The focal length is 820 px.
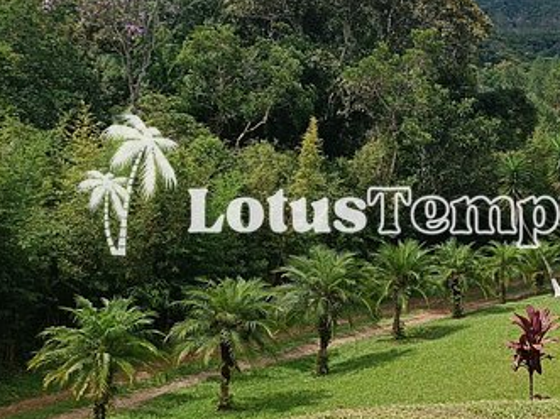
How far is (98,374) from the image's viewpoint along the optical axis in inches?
426

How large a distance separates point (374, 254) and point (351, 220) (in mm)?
2811

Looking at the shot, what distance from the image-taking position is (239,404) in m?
12.3

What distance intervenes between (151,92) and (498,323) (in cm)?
1144

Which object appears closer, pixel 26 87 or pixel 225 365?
pixel 225 365

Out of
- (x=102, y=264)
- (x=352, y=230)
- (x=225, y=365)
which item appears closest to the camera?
(x=225, y=365)

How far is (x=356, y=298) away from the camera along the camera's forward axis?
15.2 m

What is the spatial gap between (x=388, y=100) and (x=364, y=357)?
8851mm

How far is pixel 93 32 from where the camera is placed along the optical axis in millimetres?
23859

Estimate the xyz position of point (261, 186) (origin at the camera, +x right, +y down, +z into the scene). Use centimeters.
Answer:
(-38, -52, 1888)

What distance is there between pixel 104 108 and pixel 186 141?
169 inches

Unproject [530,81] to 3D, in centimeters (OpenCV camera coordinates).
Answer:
(1325, -681, 4214)

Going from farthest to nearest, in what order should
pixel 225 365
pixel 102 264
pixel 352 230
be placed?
pixel 352 230 > pixel 102 264 > pixel 225 365

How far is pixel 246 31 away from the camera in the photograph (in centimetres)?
2496

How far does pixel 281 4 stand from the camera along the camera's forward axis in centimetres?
2411

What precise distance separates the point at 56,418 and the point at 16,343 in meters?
2.95

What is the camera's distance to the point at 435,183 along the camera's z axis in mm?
21690

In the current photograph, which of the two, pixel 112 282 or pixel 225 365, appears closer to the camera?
pixel 225 365

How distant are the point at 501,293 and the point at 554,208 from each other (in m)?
3.70

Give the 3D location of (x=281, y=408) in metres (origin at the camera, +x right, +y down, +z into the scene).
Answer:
(0.05, 2.75, 11.68)

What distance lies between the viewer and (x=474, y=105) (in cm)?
2361

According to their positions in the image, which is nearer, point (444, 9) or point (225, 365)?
point (225, 365)

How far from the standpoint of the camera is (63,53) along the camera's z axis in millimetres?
22687
